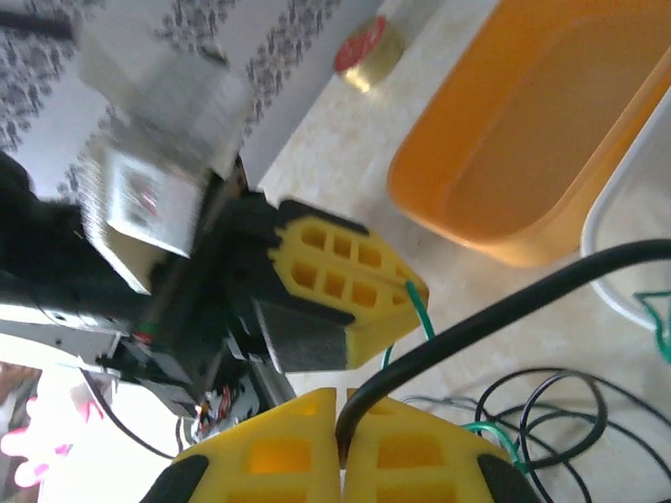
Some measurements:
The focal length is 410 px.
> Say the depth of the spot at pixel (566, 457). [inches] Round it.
About 9 inches.
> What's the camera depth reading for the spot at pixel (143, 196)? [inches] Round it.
About 4 inches from the camera.
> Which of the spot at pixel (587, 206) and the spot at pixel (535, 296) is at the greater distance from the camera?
The spot at pixel (587, 206) lies farther out.
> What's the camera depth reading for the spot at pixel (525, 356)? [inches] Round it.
It's 11 inches away.
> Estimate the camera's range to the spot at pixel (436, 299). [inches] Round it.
14 inches.
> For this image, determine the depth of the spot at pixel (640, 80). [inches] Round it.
Estimated at 12 inches.
